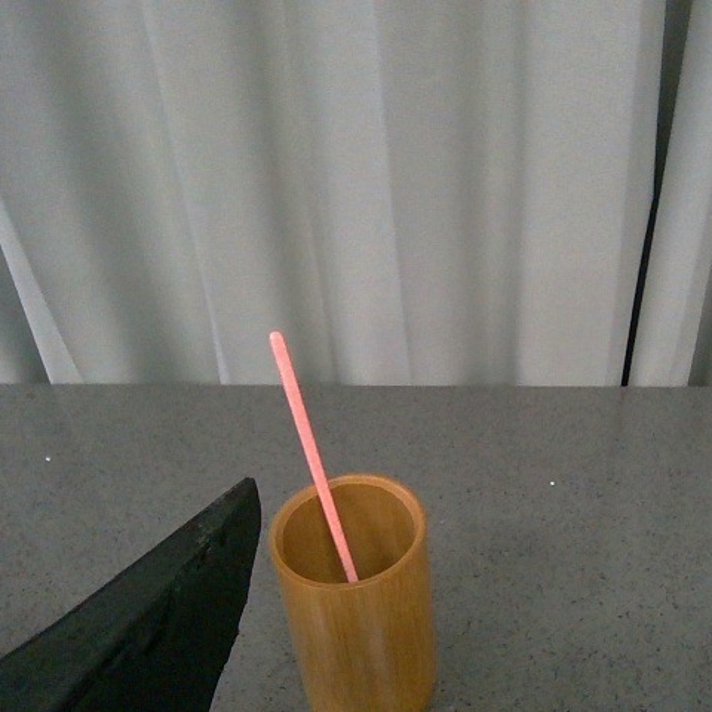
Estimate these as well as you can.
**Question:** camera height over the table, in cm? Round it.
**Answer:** It's 34 cm up.

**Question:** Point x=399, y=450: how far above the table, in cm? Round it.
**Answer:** It's 0 cm up.

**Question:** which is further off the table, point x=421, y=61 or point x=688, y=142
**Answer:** Point x=421, y=61 is higher.

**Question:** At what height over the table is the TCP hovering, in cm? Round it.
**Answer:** I'd estimate 27 cm.

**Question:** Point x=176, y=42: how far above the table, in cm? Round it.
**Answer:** It's 34 cm up.

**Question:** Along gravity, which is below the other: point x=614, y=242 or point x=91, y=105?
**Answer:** Point x=614, y=242 is lower.

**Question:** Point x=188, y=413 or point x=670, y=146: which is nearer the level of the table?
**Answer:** Point x=188, y=413 is lower.

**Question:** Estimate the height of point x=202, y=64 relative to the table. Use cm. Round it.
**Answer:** It's 32 cm up.

